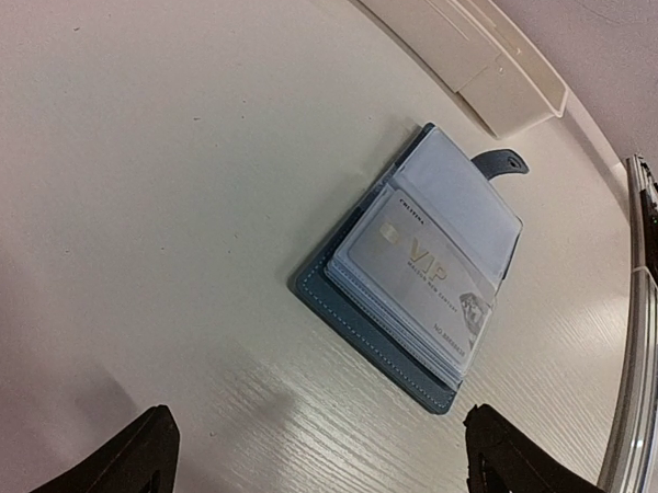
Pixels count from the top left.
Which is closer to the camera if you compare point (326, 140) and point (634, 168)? point (326, 140)
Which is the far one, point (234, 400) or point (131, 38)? point (131, 38)
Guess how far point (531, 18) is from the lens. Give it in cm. 48.9 cm
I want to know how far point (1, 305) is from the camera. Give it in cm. 10.6 cm
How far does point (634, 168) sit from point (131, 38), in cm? 77.9 cm
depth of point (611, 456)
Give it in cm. 24.3 cm
